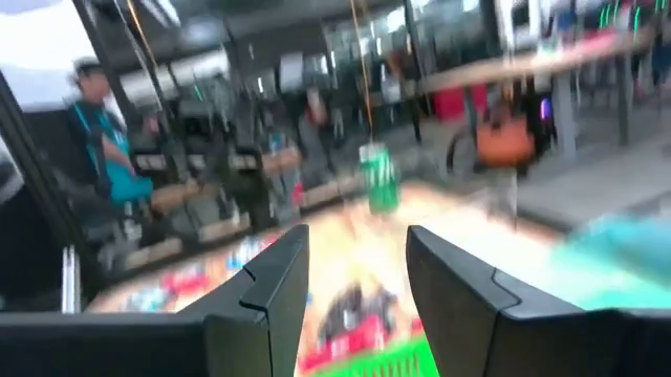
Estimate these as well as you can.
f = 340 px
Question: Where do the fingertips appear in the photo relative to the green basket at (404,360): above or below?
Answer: above

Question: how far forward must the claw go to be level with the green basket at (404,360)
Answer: ~10.5 cm

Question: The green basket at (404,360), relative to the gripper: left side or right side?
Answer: right

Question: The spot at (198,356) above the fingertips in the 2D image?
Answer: no

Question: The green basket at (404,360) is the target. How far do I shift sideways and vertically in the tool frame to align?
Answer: right: 4.3 cm; down: 16.5 cm

